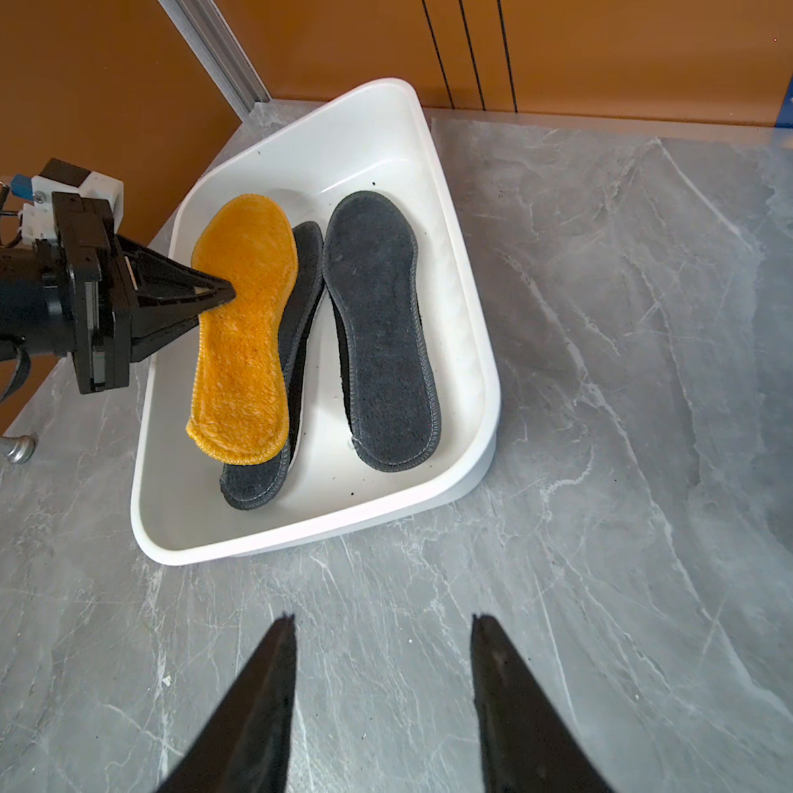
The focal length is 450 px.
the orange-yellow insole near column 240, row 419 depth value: 0.278 m
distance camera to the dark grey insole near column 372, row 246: 0.377 m
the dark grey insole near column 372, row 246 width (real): 0.064 m
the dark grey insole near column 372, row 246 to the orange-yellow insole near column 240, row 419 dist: 0.183 m
